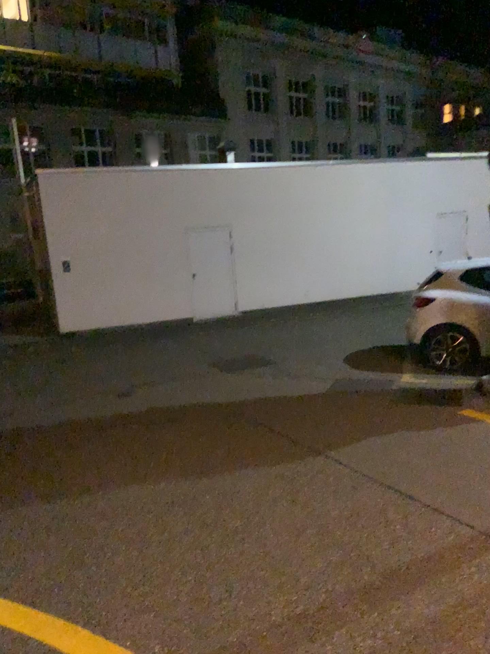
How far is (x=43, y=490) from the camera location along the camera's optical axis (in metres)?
4.24

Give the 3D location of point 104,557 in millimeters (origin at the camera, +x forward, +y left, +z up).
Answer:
(3275, 837, -1424)

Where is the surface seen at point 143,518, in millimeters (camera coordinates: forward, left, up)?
(3689, 683, -1344)

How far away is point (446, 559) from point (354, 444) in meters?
1.71

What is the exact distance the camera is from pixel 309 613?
2.66m

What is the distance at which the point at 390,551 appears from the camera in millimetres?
3074

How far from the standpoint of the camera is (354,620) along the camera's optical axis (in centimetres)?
259

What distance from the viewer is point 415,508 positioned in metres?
3.52

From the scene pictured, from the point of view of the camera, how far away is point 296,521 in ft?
11.4

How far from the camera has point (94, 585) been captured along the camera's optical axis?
3.02 metres

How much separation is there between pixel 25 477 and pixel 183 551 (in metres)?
1.92

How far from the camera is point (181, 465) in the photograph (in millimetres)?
4562

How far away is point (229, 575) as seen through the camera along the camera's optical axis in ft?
9.83

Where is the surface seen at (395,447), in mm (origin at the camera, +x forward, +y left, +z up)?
(4504, -1254, -1051)
